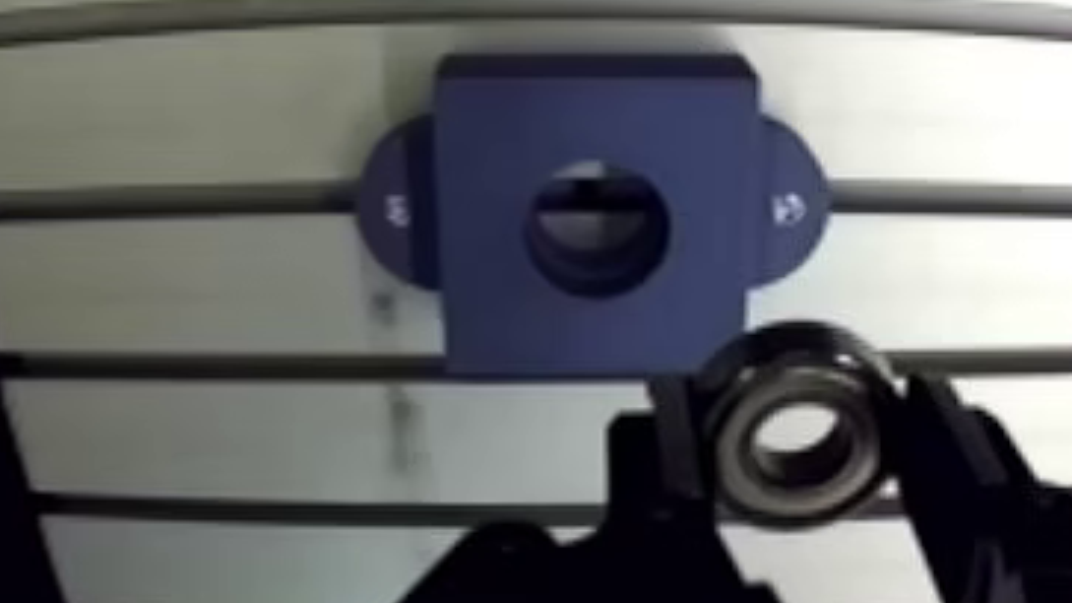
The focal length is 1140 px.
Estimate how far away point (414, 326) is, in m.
0.304
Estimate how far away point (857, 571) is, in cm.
34.8
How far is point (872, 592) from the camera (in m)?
0.351
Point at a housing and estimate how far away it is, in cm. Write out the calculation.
Pixel: (491, 232)
Edges: (355, 217), (828, 217)
Apparent size = 828 - 355 = 473 px
Real size ~ 11.9 cm
Depth = focal length * real size / apparent size = 1140 * 11.9 / 473 = 28.7 cm
